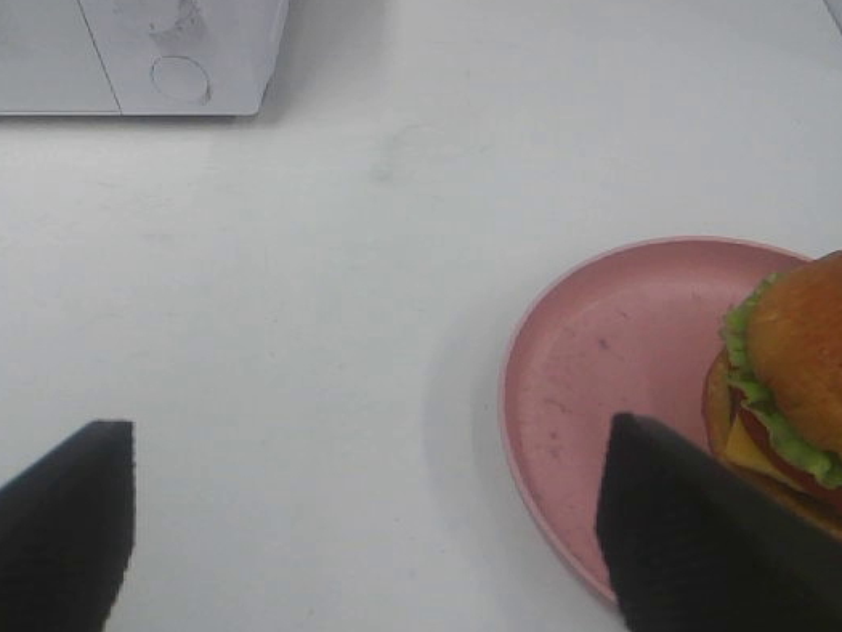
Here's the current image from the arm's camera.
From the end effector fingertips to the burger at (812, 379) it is 9 inches.
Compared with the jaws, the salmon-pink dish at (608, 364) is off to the right.
